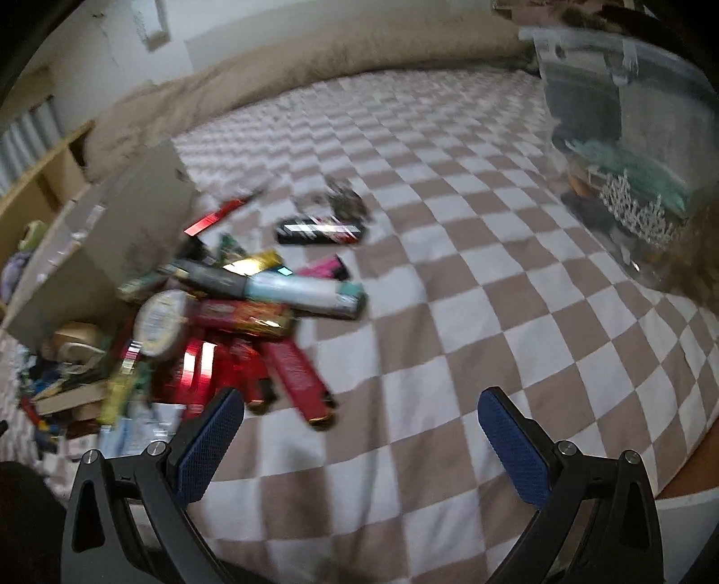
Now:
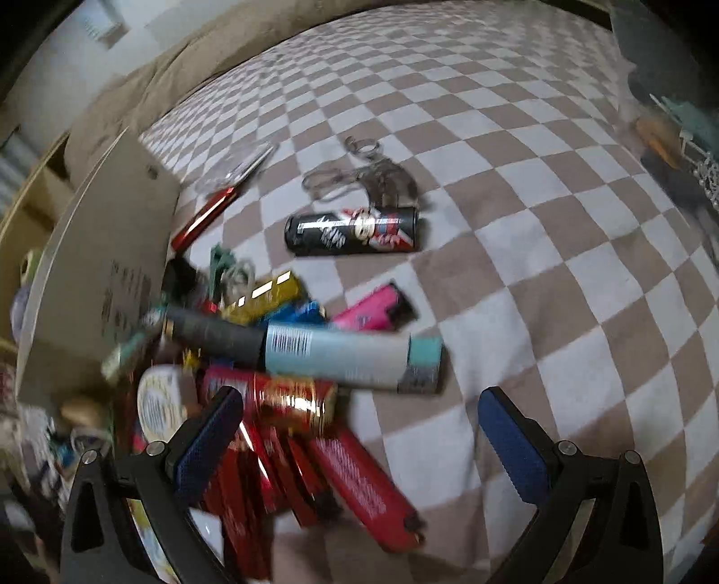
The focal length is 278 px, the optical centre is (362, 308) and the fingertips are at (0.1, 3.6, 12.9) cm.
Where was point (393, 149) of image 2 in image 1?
[358, 186]
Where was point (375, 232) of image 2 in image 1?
[334, 232]
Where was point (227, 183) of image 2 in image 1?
[237, 196]
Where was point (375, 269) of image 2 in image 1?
[330, 253]
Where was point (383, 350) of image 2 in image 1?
[323, 287]
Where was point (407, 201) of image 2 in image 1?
[357, 215]
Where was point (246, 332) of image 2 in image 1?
[236, 276]
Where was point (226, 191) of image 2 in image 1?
[236, 201]
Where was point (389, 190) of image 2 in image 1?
[347, 209]
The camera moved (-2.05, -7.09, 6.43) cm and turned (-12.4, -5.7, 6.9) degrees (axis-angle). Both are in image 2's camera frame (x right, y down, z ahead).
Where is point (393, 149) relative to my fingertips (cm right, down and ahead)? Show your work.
Same point in image 1: (358, 186)
Lens distortion: too large to triangulate
Depth by eye ~ 18.0 cm
Right of the camera ~ 2.3 cm
Down from the camera ~ -11.7 cm
Offset = (right, down, depth) - fingertips = (2.3, -11.7, 18.0) - (0.1, 3.6, 12.9) = (2.2, -15.3, 5.1) cm
Would closing now pinch that exact spot? no
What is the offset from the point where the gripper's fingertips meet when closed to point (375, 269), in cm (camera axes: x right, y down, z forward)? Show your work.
Same point in image 1: (330, 253)
Lens distortion: small
With the camera's turn undone = (330, 253) rotated by (12.4, 5.7, -6.9) degrees = (346, 190)
Disparity in y = 190 - 269 = -79 px
Pixels from centre = 190 - 308 = -118 px
Depth = (focal length * move down - pixels from centre * move ahead) / disparity = (278 * (-7.09) - (-118) * 6.43) / (-79) = (-1971.02 - (-758.74)) / (-79) = -1212.28 / (-79) = 15.3 cm
Right of the camera = (x - centre x) * depth / focal length = (375 - 362) * 15.3 / 278 = 0.7 cm
Down from the camera = (y - centre y) * depth / focal length = (269 - 308) * 15.3 / 278 = -2.1 cm
Offset = (right, down, depth) - fingertips = (0.7, -2.1, 15.3) - (0.1, 3.6, 12.9) = (0.6, -5.7, 2.4) cm
Would closing now pinch that exact spot? no
